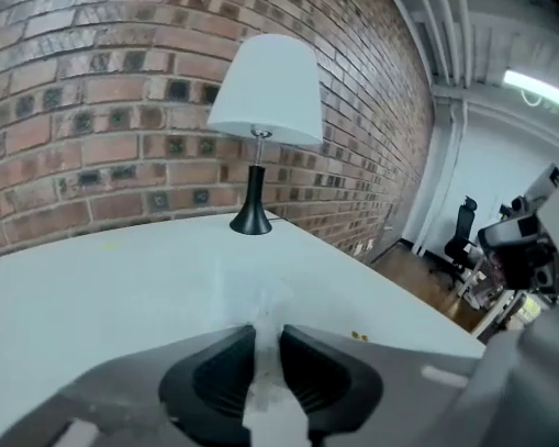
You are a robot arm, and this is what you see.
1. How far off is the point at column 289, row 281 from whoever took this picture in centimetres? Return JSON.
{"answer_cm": 22.2}
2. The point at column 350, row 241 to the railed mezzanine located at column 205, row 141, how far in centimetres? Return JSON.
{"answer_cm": null}
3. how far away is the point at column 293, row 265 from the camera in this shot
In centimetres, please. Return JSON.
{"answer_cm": 26.3}
